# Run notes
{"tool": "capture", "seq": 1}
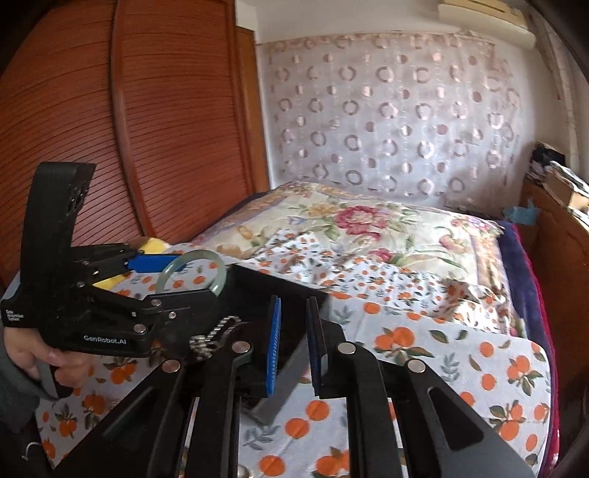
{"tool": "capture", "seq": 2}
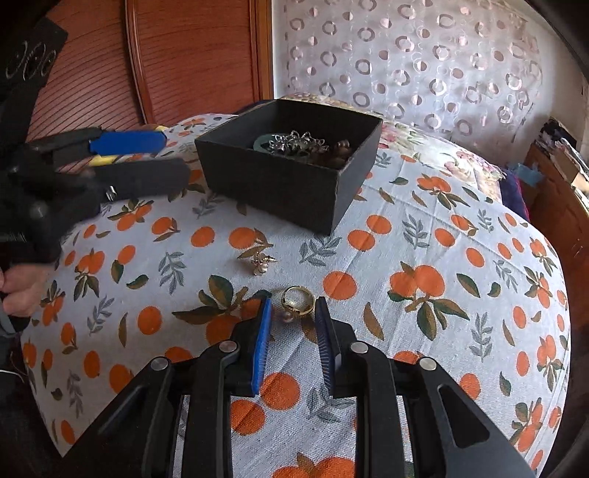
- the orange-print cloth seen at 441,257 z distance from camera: 153 mm
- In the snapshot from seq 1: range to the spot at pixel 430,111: 1314 mm
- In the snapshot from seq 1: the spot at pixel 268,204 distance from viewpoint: 1189 mm
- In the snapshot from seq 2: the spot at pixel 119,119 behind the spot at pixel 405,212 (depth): 380 mm
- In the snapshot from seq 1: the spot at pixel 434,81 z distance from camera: 1150 mm
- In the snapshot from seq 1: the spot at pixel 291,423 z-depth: 154 mm
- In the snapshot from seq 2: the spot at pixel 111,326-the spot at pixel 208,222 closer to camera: the spot at pixel 111,326
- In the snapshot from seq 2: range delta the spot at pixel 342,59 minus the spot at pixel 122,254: 1261 mm
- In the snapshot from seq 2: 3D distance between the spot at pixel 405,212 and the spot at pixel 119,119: 965 mm
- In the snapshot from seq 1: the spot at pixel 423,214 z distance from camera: 1030 mm
